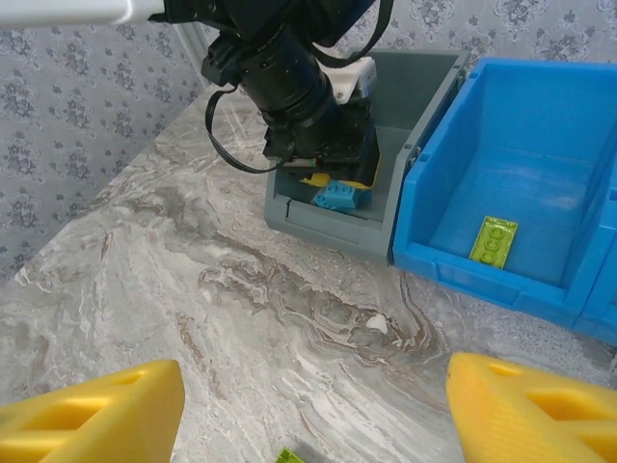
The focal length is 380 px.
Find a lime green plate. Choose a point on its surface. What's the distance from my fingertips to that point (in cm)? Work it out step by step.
Where the fingertips would meet: at (314, 374), depth: about 9.3 cm
Lime green plate: at (494, 241), depth: about 37.2 cm
Forward = object depth - fingertip depth = 37.2 - 9.3 = 27.9 cm
Right of the fingertips: about 18.2 cm
Down from the fingertips: about -2.6 cm
Total distance = sqrt(forward^2 + right^2 + down^2) = sqrt(27.9^2 + 18.2^2 + (-2.6)^2) = 33.4 cm
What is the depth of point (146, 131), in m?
0.751
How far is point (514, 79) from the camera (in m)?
0.395
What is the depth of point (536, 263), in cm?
36.1
